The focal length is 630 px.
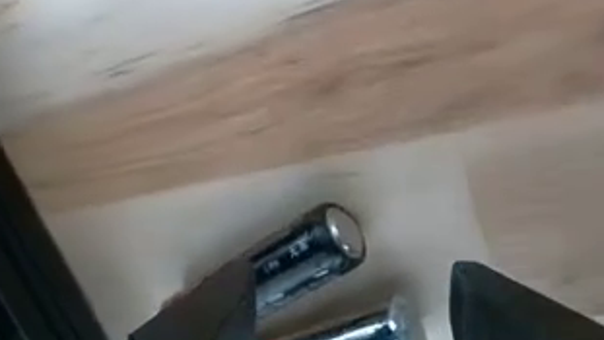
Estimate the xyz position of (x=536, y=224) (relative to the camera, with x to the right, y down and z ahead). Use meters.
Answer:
(0.041, 0.010, 0.112)

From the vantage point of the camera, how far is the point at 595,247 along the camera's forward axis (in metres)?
0.111

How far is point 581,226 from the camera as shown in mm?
109

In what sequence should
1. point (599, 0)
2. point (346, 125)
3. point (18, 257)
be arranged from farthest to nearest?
point (18, 257) → point (346, 125) → point (599, 0)

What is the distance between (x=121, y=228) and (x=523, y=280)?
0.086m

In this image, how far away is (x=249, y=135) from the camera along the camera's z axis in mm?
121

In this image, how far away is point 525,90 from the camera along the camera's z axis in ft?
0.331

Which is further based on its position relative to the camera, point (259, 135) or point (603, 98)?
point (259, 135)

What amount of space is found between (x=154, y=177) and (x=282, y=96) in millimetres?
36

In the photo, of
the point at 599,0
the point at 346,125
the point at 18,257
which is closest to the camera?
the point at 599,0

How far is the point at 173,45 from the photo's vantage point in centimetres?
11.6

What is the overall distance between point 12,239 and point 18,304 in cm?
1.4

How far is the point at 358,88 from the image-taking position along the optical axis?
4.30 inches

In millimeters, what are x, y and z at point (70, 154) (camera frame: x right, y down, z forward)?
(-51, -3, 137)

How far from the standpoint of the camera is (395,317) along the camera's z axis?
12.5 centimetres

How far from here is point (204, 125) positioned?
0.123 metres

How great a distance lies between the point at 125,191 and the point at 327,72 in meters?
0.055

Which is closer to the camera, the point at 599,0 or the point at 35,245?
the point at 599,0

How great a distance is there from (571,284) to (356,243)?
4.0cm

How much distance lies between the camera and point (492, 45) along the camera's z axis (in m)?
0.099

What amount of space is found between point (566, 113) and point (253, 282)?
0.185 ft

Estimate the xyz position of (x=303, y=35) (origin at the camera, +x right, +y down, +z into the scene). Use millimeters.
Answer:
(0, -23, 107)

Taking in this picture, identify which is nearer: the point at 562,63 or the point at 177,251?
the point at 562,63
